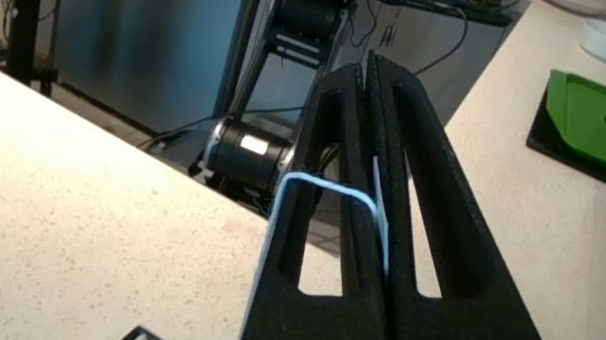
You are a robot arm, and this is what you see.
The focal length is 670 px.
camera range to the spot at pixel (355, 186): 10.0 centimetres.
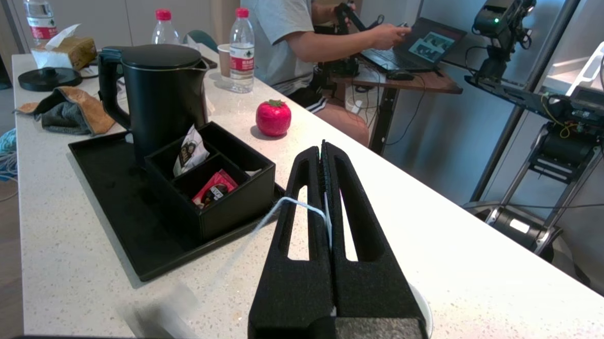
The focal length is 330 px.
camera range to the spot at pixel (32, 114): 68.9 centimetres.
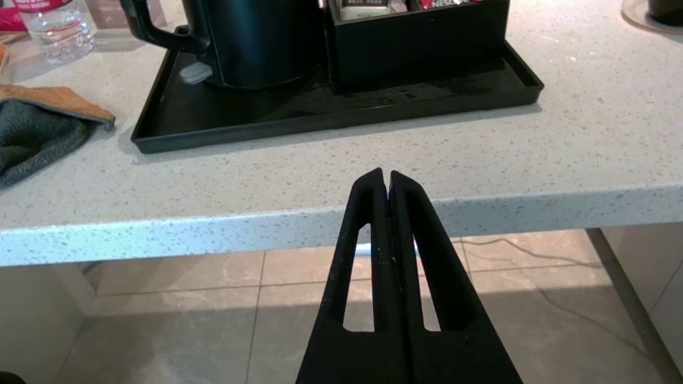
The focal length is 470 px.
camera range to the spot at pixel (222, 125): 43.6 centimetres.
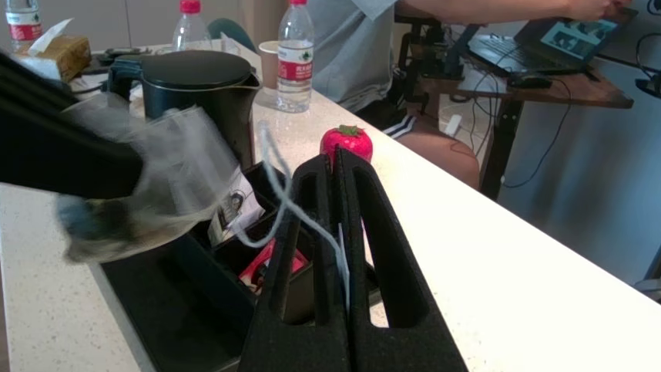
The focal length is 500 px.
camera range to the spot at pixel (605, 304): 53.0 centimetres.
